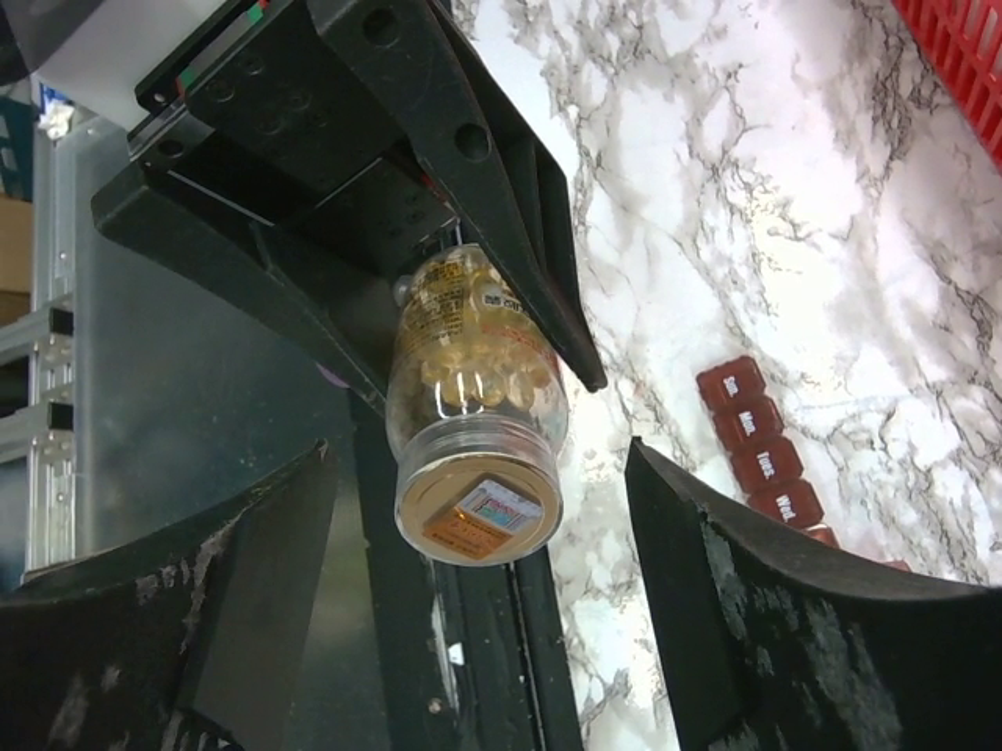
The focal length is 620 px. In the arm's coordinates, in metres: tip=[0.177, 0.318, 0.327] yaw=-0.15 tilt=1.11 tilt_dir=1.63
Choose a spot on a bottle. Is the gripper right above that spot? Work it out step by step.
Bottle: pixel (478, 398)
Where the gripper would land: (480, 459)
Error right in the image ≈ 0.002 m
Error up in the image ≈ 0.014 m
Image right, in the arm's axes = (cos(yaw), sin(yaw)) = (cos(-0.15), sin(-0.15)) = (0.989, -0.149)
Image up, in the arm's axes = (-sin(yaw), cos(yaw)) = (0.149, 0.989)
Move = error right · image right + error up · image up = 0.002 · (0.989, -0.149) + 0.014 · (0.149, 0.989) = (0.004, 0.014) m
Goal = tip + move = (0.177, 0.318) + (0.004, 0.014) = (0.181, 0.332) m
Length of the move = √(0.004² + 0.014²) = 0.015 m
Lined up (within 0.02 m)? 0.015 < 0.02, so yes
